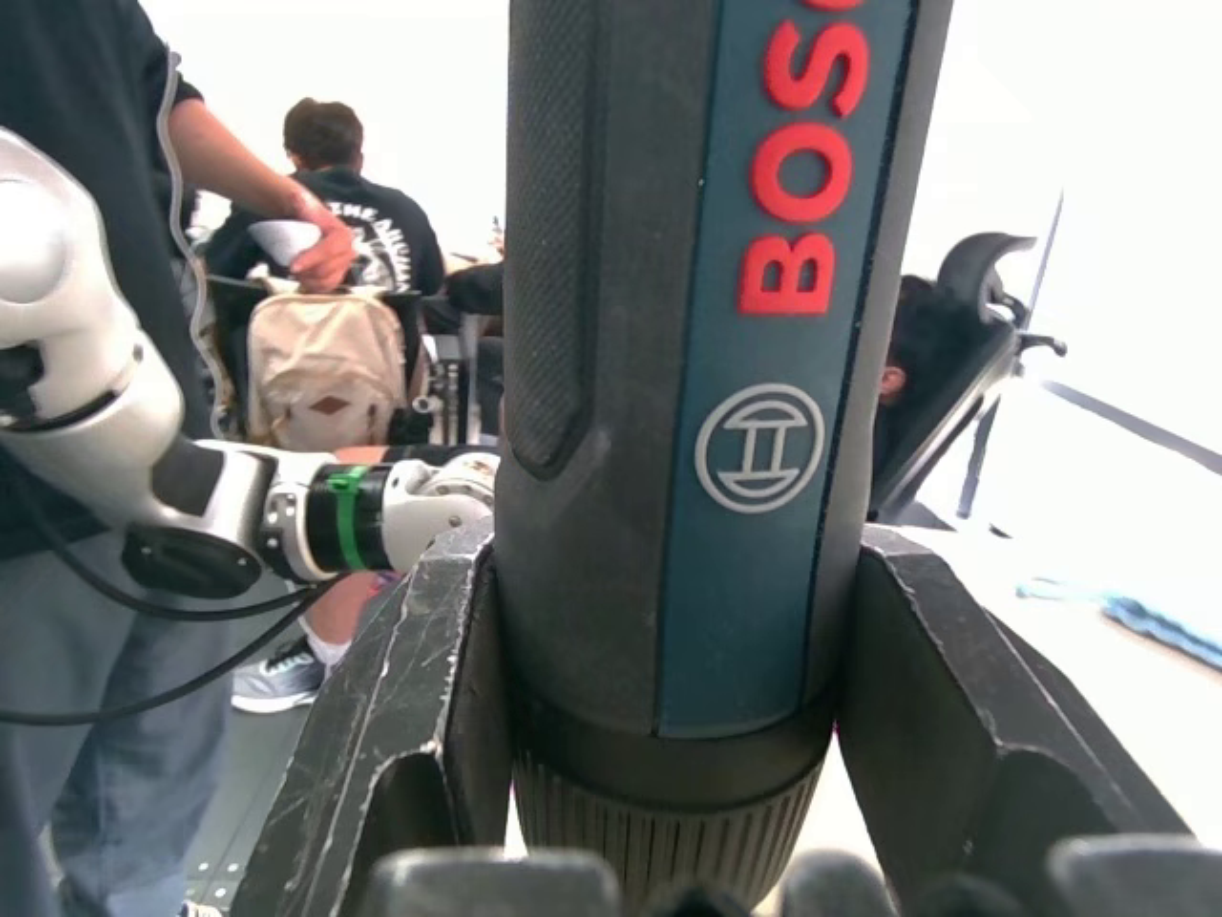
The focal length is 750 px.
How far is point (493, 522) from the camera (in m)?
0.077
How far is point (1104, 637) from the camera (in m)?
0.586
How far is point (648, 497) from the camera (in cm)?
6.3
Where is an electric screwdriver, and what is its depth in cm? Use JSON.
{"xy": [715, 157], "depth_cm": 5.5}
